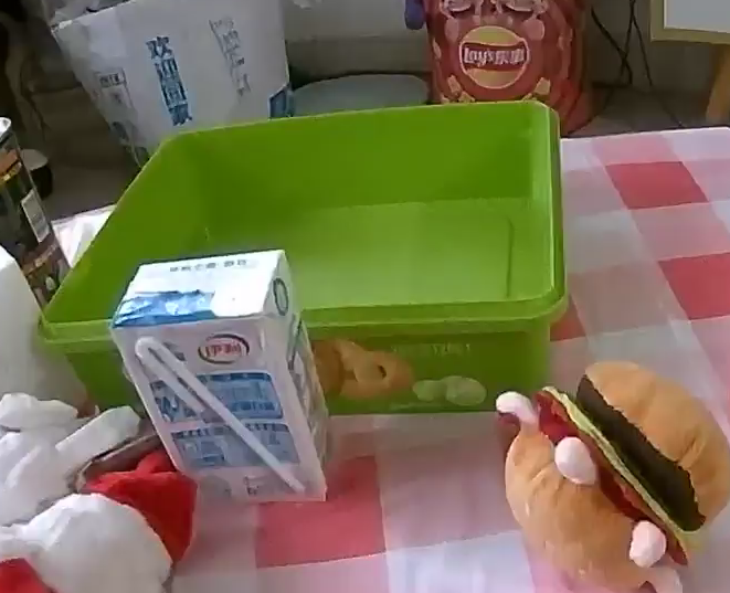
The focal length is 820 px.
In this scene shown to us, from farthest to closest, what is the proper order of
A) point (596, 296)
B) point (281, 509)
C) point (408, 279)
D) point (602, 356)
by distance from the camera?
point (408, 279) → point (596, 296) → point (602, 356) → point (281, 509)

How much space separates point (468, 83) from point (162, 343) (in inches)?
37.84

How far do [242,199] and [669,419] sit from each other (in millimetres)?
362

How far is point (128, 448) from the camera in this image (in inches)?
13.57

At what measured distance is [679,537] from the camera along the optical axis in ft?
0.803

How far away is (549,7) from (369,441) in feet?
2.931

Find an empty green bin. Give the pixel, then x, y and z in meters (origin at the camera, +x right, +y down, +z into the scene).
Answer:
(344, 233), at (-0.014, -0.039, 0.514)

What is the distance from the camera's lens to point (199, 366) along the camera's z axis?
30.6 cm

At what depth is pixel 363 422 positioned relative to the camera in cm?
37.9

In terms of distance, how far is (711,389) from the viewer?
35.3 centimetres

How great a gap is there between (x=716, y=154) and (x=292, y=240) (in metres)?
0.292

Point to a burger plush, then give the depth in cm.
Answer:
(625, 476), 24.4 cm

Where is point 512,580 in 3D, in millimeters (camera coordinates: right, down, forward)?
(55, 107, 296)

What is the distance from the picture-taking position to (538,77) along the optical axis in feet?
3.751

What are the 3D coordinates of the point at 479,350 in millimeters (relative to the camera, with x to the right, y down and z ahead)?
(49, 23, 347)

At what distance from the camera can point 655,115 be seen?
1.179 metres

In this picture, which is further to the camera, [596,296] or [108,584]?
[596,296]

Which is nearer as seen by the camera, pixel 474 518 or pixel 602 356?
pixel 474 518

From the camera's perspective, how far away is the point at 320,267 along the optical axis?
49.0cm
